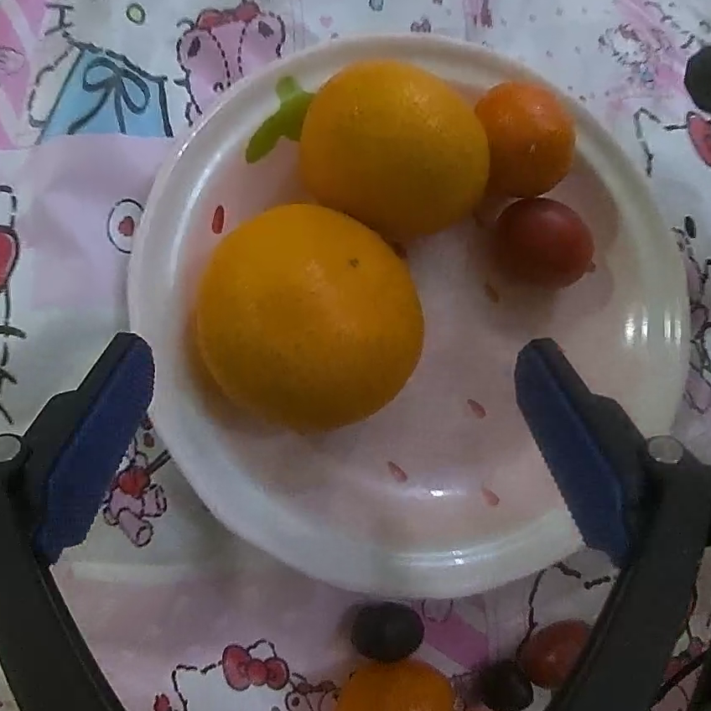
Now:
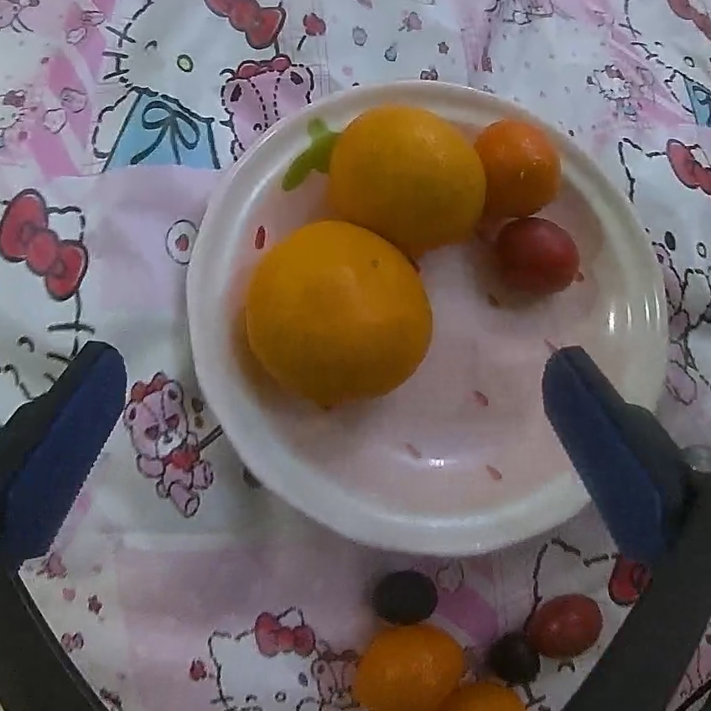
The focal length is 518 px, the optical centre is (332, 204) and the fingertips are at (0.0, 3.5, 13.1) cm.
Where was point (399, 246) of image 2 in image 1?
[382, 233]
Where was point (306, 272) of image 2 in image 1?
[267, 267]
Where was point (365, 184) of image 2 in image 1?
[345, 148]
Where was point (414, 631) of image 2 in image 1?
[399, 667]
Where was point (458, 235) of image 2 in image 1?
[454, 217]
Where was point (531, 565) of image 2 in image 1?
[527, 591]
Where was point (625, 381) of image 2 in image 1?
[640, 390]
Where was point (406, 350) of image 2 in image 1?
[387, 354]
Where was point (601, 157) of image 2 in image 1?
[616, 128]
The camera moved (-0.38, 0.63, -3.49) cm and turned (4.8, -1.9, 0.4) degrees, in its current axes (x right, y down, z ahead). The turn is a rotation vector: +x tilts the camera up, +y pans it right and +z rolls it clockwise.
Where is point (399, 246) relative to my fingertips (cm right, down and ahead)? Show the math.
Same point in image 1: (382, 233)
Lens distortion: small
Corrected for the turn = (382, 233) rotated by (-4.8, 1.9, -0.4) degrees = (400, 277)
Shift in y = 277 - 246 = 31 px
Pixels from centre = 277 - 204 = 73 px
Depth = (focal length * move down - pixels from centre * move ahead) / shift = (518 * 0.63 - 73 * (-3.49)) / 31 = (326.34 - (-254.77)) / 31 = 581.11 / 31 = 18.7 cm
Right of the camera = (x - centre x) * depth / focal length = (399 - 332) * 18.7 / 518 = 2.4 cm
Down from the camera = (y - centre y) * depth / focal length = (246 - 204) * 18.7 / 518 = 1.5 cm
Offset = (right, down, depth) - fingertips = (2.4, 1.5, 18.7) - (0.0, 3.5, 13.1) = (2.4, -2.0, 5.6) cm
Between the fingers? no
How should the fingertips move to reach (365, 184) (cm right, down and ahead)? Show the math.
Same point in image 1: (345, 148)
Lens distortion: small
Corrected for the turn = (345, 148) rotated by (-4.8, 1.9, -0.4) degrees = (362, 191)
Shift in y = 191 - 184 = 7 px, too small to triangulate
Depth by eye: about 18.3 cm
Right of the camera = (x - centre x) * depth / focal length = (365 - 332) * 18.3 / 518 = 1.2 cm
Down from the camera = (y - centre y) * depth / focal length = (184 - 204) * 18.3 / 518 = -0.7 cm
Offset = (right, down, depth) - fingertips = (1.2, -0.7, 18.3) - (0.0, 3.5, 13.1) = (1.2, -4.2, 5.2) cm
Between the fingers? no
